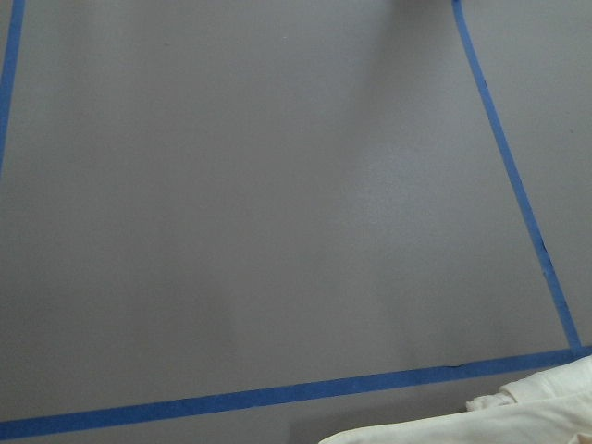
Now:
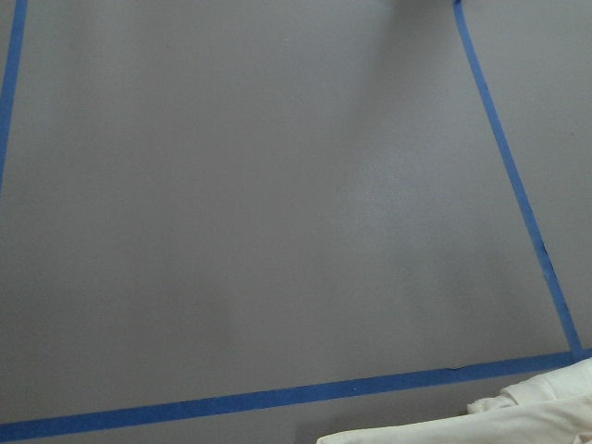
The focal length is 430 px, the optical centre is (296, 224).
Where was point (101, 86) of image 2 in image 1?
[99, 84]
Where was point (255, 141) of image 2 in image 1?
[254, 138]
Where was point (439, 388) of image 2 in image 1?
[439, 386]
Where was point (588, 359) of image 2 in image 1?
[587, 357]
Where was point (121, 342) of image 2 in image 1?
[120, 340]
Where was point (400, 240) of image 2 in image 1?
[400, 238]
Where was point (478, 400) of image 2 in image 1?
[477, 397]
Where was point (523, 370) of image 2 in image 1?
[522, 368]
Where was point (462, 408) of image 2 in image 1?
[462, 405]
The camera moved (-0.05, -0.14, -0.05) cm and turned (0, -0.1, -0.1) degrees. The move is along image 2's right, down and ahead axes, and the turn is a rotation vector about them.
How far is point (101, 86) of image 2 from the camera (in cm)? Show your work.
In image 1: (99, 84)
Lens distortion: small
Without the rotation = (99, 84) rotated by (0, 0.1, 0.1) degrees = (100, 84)
Shift in y = 84 − 86 = -2 px, too small to triangulate
Estimated depth ≈ 33.9 cm
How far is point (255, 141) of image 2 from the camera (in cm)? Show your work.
In image 1: (254, 138)
Lens distortion: small
Without the rotation = (254, 138) rotated by (0, 0.1, 0.1) degrees = (255, 138)
Shift in y = 138 − 141 = -3 px, too small to triangulate
Estimated depth ≈ 33.9 cm
